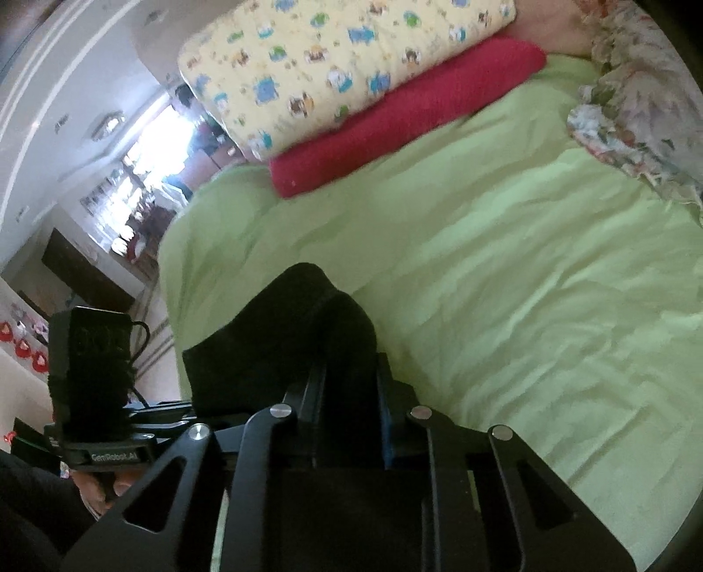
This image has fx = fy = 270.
Q1. Depth of the pants at pixel (281, 334) from the viewer? Reply in plain English.
A1. The pants at pixel (281, 334) has a depth from the camera of 0.127 metres.

Q2. How far from the pants at pixel (281, 334) is pixel (137, 242)? Reply in plain English.
A2. The segment joining pixel (137, 242) and the pants at pixel (281, 334) has a length of 4.572 metres.

Q3. Determine the additional camera distance of the yellow printed quilt at pixel (333, 61) over pixel (533, 351). Reply in plain English.
A3. Depth-wise, the yellow printed quilt at pixel (333, 61) exceeds pixel (533, 351) by 0.111 metres.

Q4. How far into the scene is pixel (501, 432), counting from the camera? Reply in plain English.
A4. The distance from the camera to pixel (501, 432) is 0.067 metres.

Q5. What depth does the camera see the red blanket at pixel (404, 115) at? Reply in plain English.
A5. In camera coordinates, the red blanket at pixel (404, 115) has a depth of 0.271 metres.

